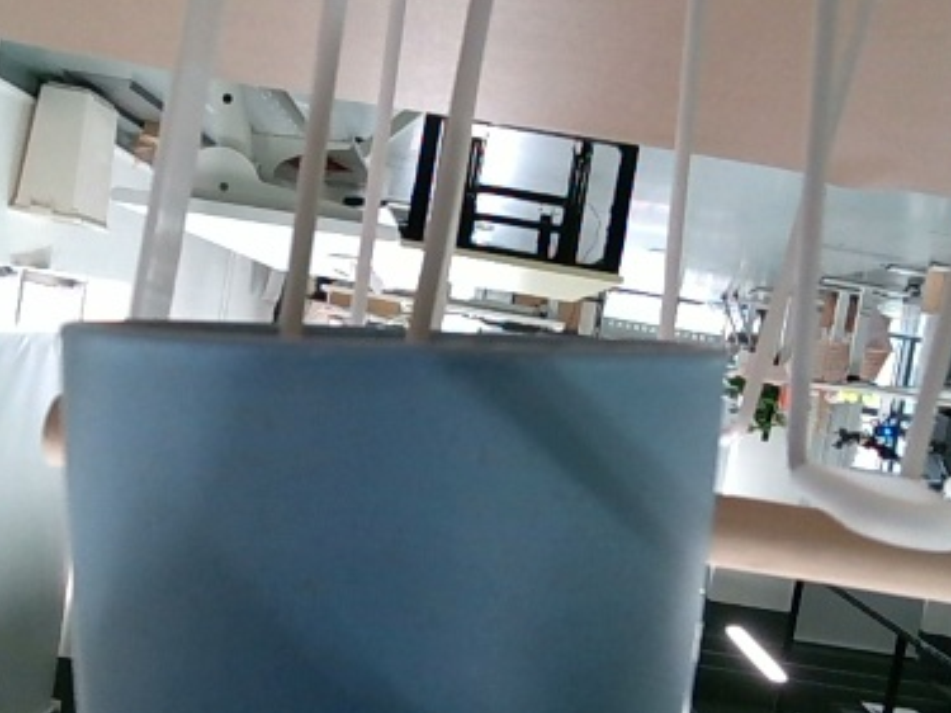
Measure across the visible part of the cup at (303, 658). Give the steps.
Actual size ~ 6.6 cm
Endpoints: (74, 658), (693, 658)
Size in pixels = 693 - 74 = 619 px
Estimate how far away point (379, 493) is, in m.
0.088
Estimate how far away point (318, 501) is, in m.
0.088
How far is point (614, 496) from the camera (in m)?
0.096
